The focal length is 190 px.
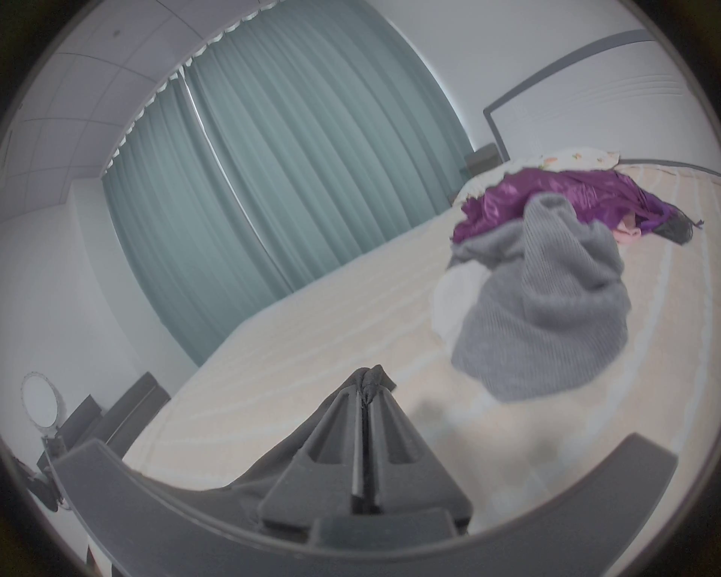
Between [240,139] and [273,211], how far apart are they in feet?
2.026

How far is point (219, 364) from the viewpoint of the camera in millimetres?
604

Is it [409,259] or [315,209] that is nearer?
[409,259]

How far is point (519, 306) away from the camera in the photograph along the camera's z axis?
5.29 inches

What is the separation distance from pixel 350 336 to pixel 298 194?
48.13 inches

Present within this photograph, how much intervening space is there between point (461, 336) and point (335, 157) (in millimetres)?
1376

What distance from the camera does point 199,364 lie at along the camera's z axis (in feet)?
5.881

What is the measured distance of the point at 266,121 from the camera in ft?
3.345

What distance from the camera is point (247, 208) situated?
1.244 meters

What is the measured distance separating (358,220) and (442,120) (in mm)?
998

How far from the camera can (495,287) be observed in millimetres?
167

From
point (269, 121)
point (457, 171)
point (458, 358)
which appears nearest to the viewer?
point (458, 358)

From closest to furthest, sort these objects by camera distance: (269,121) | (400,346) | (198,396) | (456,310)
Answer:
1. (456,310)
2. (400,346)
3. (198,396)
4. (269,121)

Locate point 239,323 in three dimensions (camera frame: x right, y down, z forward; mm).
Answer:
(-1119, 320, 1619)

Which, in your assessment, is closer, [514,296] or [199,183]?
[514,296]

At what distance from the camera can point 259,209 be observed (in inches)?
49.29

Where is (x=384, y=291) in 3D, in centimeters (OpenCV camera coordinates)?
(5.8, 0.7, 44.8)

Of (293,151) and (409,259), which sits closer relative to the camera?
(409,259)

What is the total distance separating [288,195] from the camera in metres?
1.233

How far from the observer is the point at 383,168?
120.0cm

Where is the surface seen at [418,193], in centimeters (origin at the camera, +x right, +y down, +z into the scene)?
(41.5, -67.8, 127.0)

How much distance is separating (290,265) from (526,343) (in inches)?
57.22

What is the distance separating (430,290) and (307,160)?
1.286m
